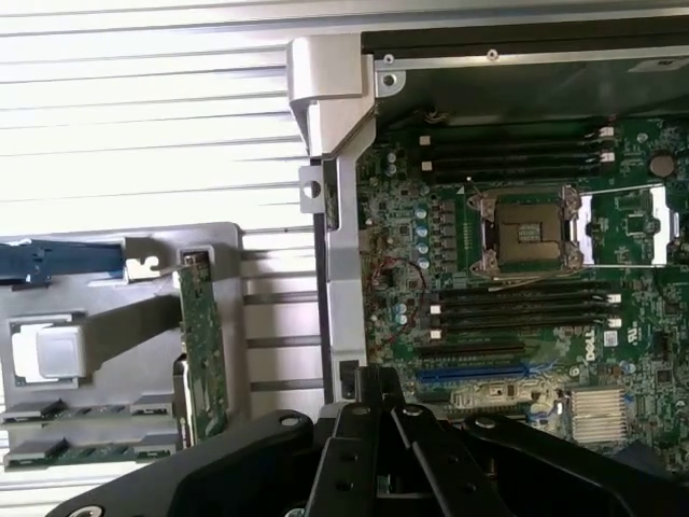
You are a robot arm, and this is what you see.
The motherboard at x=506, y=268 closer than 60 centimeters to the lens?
Yes.
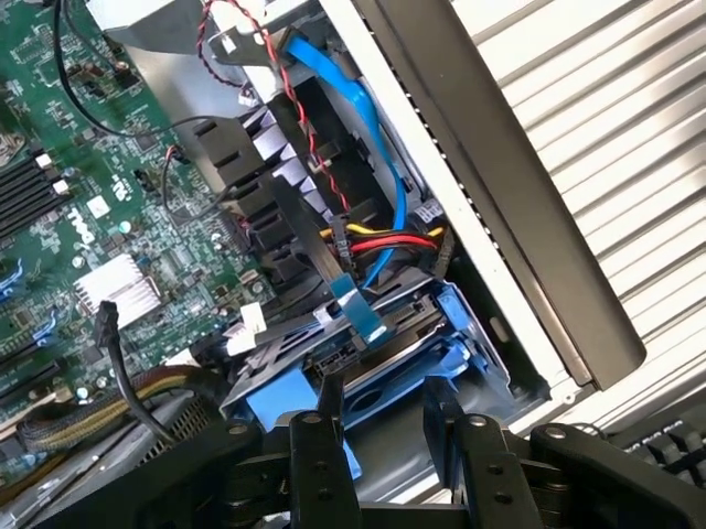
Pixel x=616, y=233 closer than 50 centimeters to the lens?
Yes.
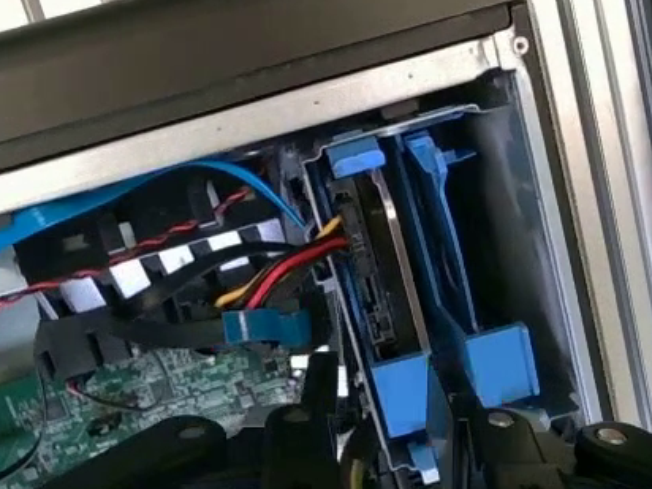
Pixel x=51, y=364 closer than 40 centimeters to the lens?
Yes.
